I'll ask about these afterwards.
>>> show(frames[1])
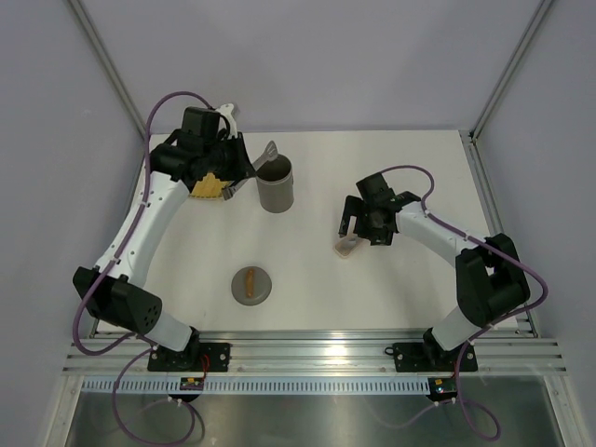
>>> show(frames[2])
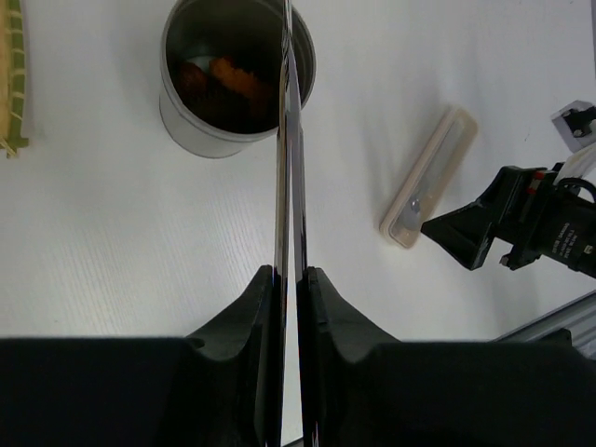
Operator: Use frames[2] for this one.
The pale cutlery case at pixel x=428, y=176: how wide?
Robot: 5.4 centimeters
